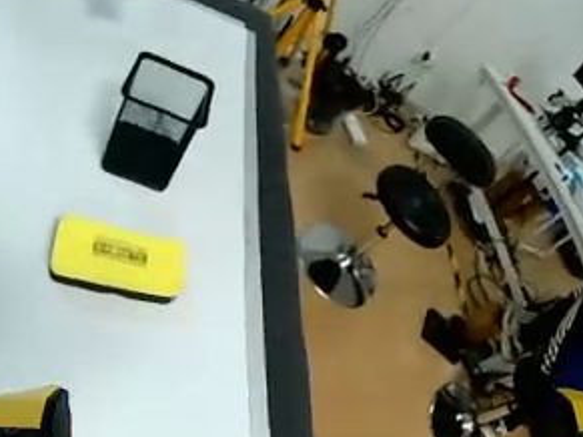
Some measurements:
1. Tell me how far it is between the spot at pixel (549,251) and the spot at pixel (415,385). Measure in m. Number only.
2.28
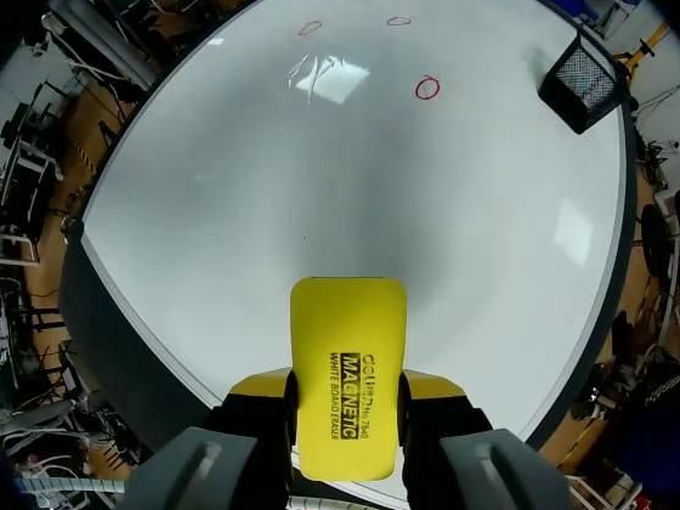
2. Tell me how far it is between the spot at pixel (414,60) and the spot at pixel (383,64). Measure in m. Number only.
0.04
